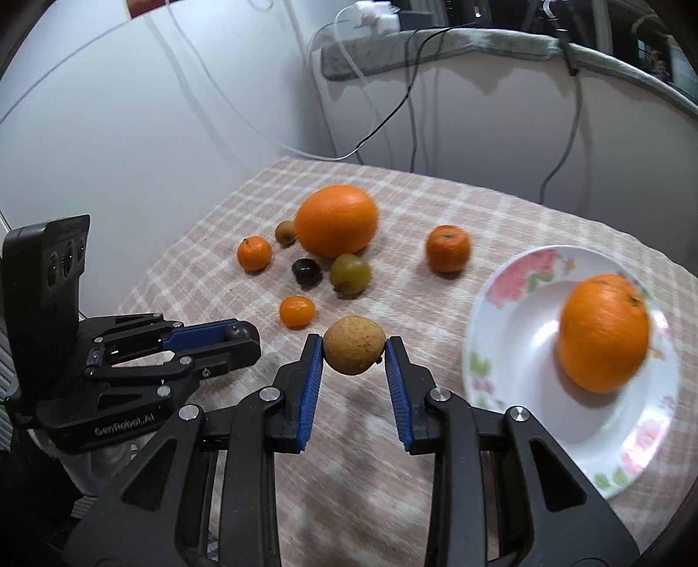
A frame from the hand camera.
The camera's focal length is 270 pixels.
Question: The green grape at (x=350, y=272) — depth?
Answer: 8 inches

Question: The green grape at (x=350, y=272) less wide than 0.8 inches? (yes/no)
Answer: no

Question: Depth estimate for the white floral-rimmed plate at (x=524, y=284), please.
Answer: 6 inches

